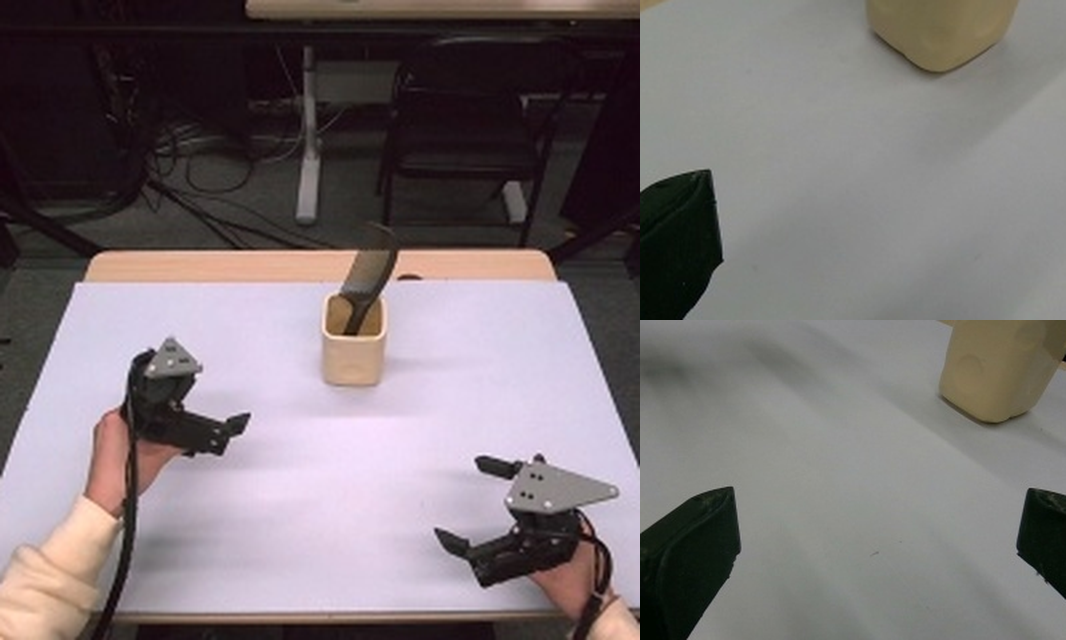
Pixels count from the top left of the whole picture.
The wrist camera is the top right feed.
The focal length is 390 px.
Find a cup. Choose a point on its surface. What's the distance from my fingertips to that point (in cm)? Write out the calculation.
Where the fingertips would meet: at (916, 189), depth ≈ 11.2 cm
Cup: at (945, 13), depth ≈ 21.4 cm
Forward = object depth - fingertip depth = 21.4 - 11.2 = 10.2 cm
Right of the fingertips ≈ 2.5 cm
Down from the fingertips ≈ -9.6 cm
Distance = √(forward² + right² + down²) = √(10.2² + 2.5² + (-9.6)²) = 14.2 cm
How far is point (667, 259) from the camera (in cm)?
7.2
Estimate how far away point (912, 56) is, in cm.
25.3
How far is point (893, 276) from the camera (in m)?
0.19
